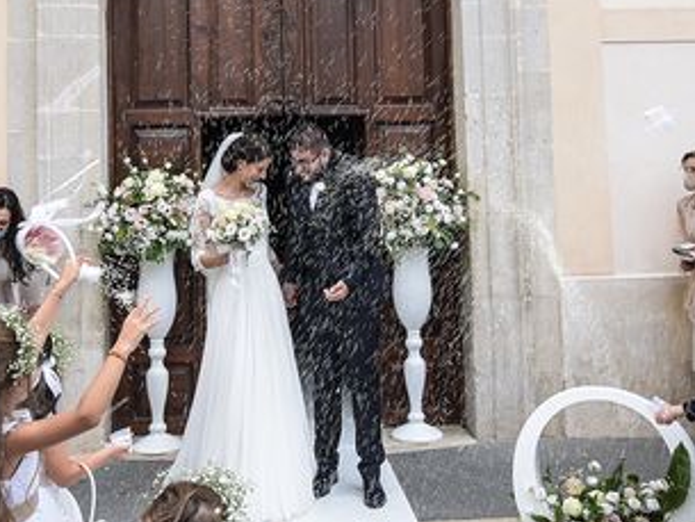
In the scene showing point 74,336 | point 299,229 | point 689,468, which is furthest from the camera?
point 74,336

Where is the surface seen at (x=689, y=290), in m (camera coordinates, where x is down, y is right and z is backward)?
(0.20, 2.46, -7.03)

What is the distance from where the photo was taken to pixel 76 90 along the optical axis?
21.6 feet

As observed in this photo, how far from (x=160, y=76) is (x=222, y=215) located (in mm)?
2273

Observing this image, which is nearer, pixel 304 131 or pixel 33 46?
pixel 304 131

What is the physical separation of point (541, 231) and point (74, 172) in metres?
3.41

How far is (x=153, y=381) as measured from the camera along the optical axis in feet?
21.9

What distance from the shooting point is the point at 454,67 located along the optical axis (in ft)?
23.7

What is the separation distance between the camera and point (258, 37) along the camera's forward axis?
7137mm

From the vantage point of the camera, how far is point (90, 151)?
21.7ft

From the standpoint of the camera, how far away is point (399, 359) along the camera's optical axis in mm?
7494

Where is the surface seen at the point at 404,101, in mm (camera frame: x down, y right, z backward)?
(-1254, 445, -7362)

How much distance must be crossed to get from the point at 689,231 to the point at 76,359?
4.43 metres

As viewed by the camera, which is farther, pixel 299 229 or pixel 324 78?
pixel 324 78

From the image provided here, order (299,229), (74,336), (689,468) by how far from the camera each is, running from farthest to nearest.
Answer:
(74,336)
(299,229)
(689,468)

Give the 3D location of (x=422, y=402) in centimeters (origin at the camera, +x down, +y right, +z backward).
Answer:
(104, 56, -730)

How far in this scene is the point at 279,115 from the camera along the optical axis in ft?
23.5

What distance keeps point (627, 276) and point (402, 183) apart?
1.86 metres

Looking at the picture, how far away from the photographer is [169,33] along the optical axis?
23.4ft

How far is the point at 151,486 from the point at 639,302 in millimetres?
3702

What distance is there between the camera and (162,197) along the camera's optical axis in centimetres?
646

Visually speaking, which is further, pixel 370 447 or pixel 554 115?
pixel 554 115

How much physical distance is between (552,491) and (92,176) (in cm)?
374
